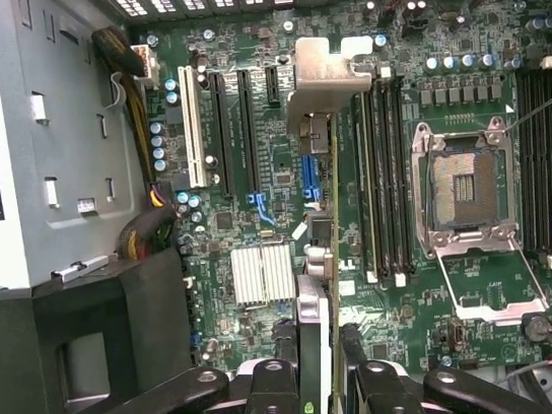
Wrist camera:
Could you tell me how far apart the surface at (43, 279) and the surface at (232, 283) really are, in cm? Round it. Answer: 15 cm
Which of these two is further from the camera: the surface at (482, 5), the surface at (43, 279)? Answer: the surface at (482, 5)
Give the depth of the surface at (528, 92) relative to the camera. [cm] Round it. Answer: 29 cm
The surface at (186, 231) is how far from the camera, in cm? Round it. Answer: 31 cm
